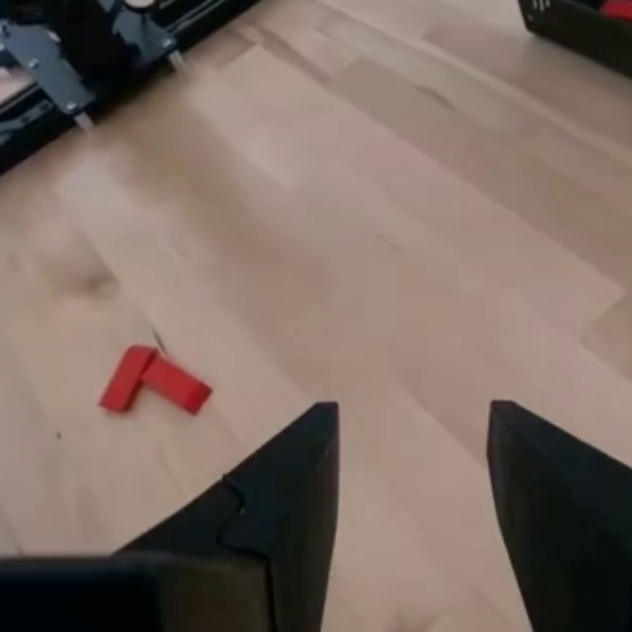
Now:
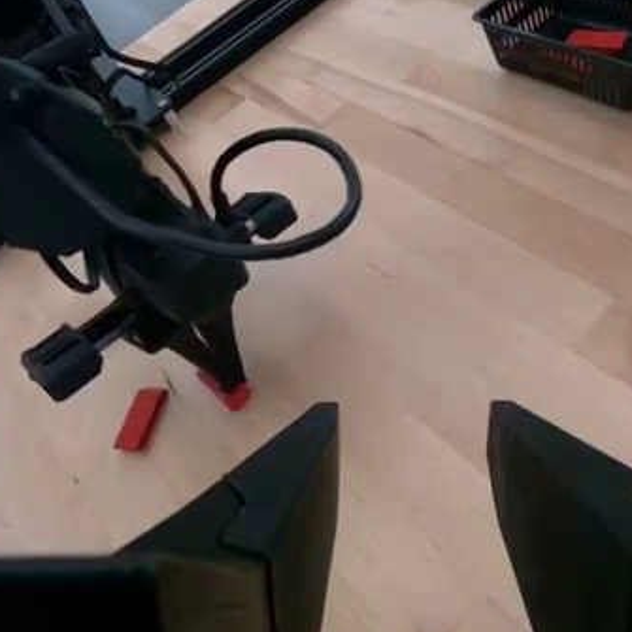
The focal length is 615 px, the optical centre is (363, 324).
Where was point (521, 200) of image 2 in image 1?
[538, 178]
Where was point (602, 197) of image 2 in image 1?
[623, 181]
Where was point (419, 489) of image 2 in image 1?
[411, 473]
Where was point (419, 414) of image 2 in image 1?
[416, 395]
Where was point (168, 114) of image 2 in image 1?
[173, 55]
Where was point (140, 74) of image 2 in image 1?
[145, 9]
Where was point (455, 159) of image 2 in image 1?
[472, 128]
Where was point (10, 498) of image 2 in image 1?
out of view
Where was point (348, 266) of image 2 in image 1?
[352, 234]
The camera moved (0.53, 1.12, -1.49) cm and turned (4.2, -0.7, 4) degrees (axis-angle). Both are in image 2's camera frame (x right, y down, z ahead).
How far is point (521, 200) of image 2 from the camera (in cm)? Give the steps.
Match in image 1: (538, 178)
Lens distortion: small
Without the rotation = (538, 178) rotated by (-4.2, 0.7, -4) degrees = (534, 213)
Shift in x = 534 - 521 = 13 px
Pixels from centre = 534 - 363 = 171 px
Depth = (focal length * move right - pixels from centre * move ahead) / shift = (615 * 0.53 - 171 * (-1.49)) / 13 = (325.95 - (-254.79)) / 13 = 580.74 / 13 = 44.7 cm
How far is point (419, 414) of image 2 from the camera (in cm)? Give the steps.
Match in image 1: (416, 395)
Lens distortion: small
Without the rotation = (416, 395) rotated by (-4.2, 0.7, -4) degrees = (431, 437)
Shift in y = 437 - 414 = 23 px
Pixels from centre = 437 - 324 = 113 px
Depth = (focal length * move down - pixels from centre * move ahead) / shift = (615 * 1.12 - 113 * (-1.49)) / 23 = (688.8 - (-168.37)) / 23 = 857.17 / 23 = 37.3 cm
